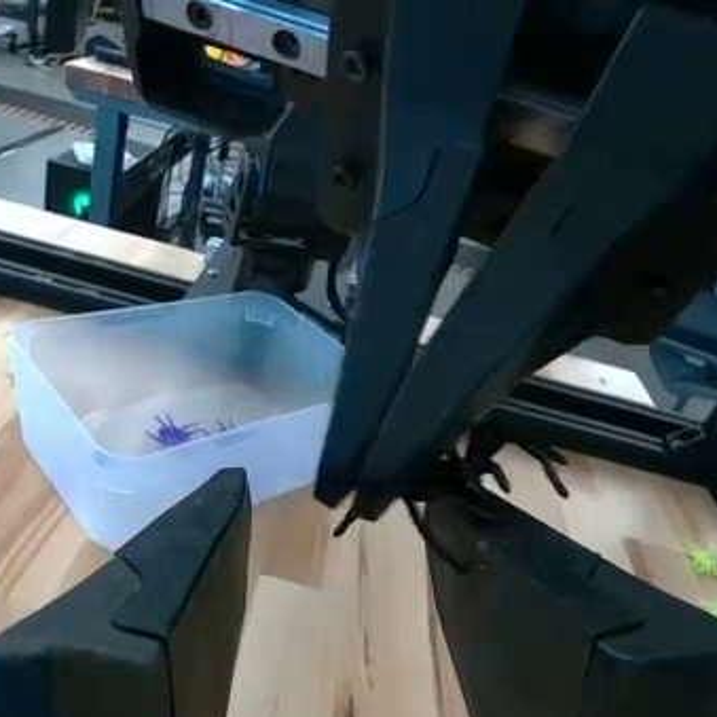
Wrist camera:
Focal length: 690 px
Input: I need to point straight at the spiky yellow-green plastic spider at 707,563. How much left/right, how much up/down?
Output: 0.263 m right; 0.201 m down
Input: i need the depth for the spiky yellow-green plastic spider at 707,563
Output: 0.437 m
